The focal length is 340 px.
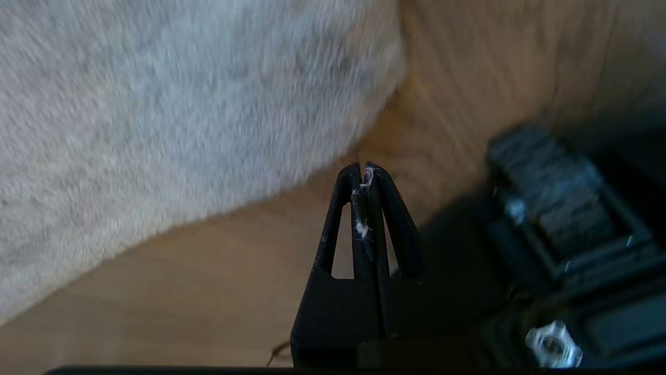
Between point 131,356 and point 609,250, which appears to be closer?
point 609,250

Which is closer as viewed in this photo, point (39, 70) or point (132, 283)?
point (39, 70)

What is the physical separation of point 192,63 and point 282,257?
0.32 meters

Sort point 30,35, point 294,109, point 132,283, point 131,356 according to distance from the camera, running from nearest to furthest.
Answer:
point 30,35 → point 294,109 → point 132,283 → point 131,356

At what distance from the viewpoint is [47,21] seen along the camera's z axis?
188 millimetres

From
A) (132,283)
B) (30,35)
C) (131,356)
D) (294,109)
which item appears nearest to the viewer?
(30,35)

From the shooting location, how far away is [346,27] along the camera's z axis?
228 millimetres

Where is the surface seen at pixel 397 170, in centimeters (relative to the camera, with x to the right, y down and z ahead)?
(7.3, -2.7, 37.9)

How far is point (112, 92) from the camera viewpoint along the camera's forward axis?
0.23m

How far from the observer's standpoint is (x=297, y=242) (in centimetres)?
46.2

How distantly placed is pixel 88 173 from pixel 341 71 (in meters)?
0.22

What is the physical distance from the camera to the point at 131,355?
63.9 centimetres

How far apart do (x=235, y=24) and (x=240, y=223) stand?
0.783 feet

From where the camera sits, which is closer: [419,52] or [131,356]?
[419,52]

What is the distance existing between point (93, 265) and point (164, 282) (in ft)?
0.32

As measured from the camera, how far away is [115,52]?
209 millimetres

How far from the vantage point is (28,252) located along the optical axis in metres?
0.33

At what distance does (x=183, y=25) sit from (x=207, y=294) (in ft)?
1.37

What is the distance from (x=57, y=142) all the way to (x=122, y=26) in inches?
4.34

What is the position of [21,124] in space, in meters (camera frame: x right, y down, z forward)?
(-0.215, -0.048, 0.230)

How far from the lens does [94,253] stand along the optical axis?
358 mm

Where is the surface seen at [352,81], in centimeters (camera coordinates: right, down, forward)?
(1.5, -8.7, 26.0)

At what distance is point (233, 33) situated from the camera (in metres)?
0.21
